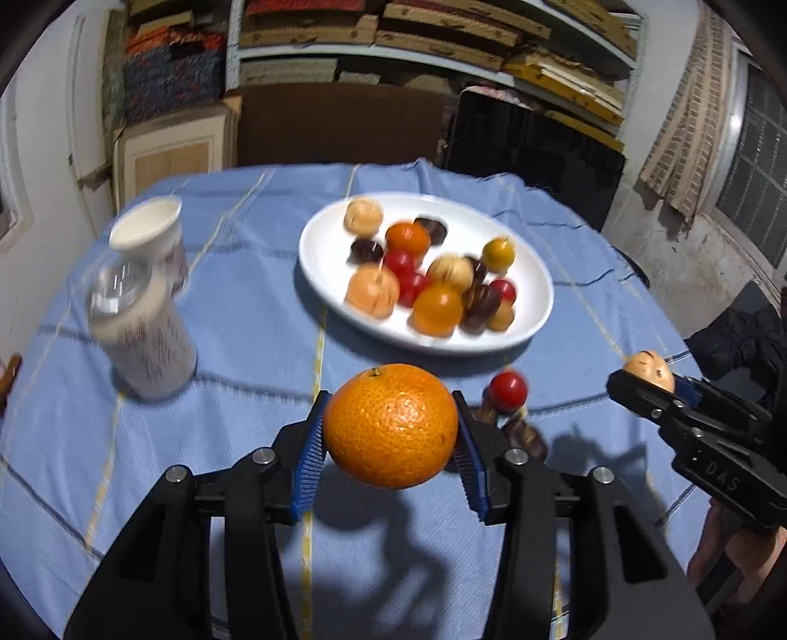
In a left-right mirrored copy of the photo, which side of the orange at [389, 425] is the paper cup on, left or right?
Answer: Right
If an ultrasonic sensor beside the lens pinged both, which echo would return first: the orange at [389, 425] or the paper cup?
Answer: The orange
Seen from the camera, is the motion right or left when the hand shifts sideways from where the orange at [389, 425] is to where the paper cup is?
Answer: Left
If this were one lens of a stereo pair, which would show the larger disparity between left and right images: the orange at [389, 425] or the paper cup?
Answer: The orange
